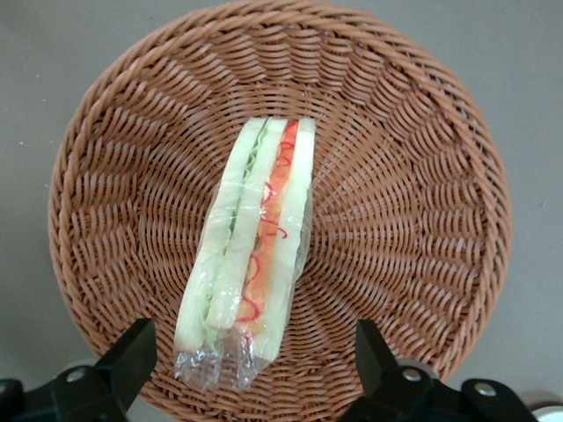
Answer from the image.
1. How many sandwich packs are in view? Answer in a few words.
Just one.
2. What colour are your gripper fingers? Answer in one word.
Black
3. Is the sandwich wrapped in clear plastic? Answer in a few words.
Yes, it is.
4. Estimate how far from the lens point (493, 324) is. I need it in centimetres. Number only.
28.1
